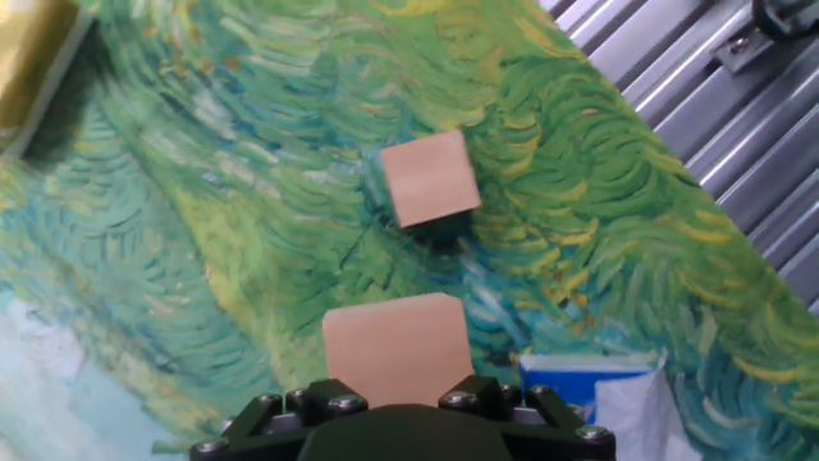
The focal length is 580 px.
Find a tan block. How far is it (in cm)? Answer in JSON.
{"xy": [428, 168], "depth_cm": 41.5}
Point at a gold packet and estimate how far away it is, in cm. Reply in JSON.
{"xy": [44, 24], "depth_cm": 41.5}
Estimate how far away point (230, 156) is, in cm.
46.8
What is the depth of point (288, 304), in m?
0.469
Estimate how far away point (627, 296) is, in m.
0.472
